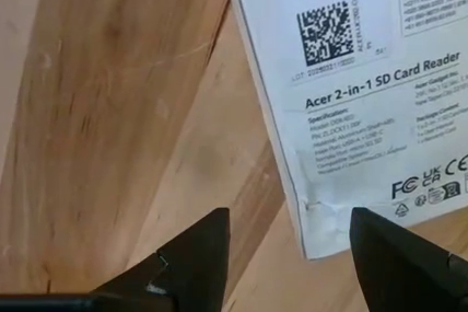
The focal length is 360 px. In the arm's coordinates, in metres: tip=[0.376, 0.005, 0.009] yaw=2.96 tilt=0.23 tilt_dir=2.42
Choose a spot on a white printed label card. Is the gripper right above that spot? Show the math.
White printed label card: pixel (393, 85)
Spot straight below the gripper: (287, 204)
Error right in the picture ≈ 0.029 m
Error up in the picture ≈ 0.041 m
Picture right, in the arm's axes = (cos(yaw), sin(yaw)) = (cos(2.96), sin(2.96)) = (-0.984, 0.181)
Picture up, in the arm's axes = (-sin(yaw), cos(yaw)) = (-0.181, -0.984)
Move = error right × picture right + error up × picture up = 0.029 × (-0.984, 0.181) + 0.041 × (-0.181, -0.984) = (-0.036, -0.035) m
New position = tip + move = (0.376, 0.005) + (-0.036, -0.035) = (0.340, -0.030) m
Distance to move = √((-0.036)² + (-0.035)²) = 0.050 m
Lined up (within 0.02 m)? 0.050 ≥ 0.02, so no
